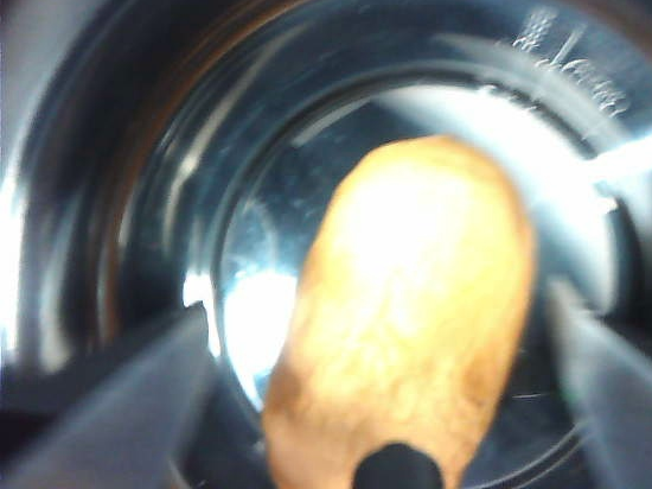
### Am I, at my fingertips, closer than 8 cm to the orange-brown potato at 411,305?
Yes.

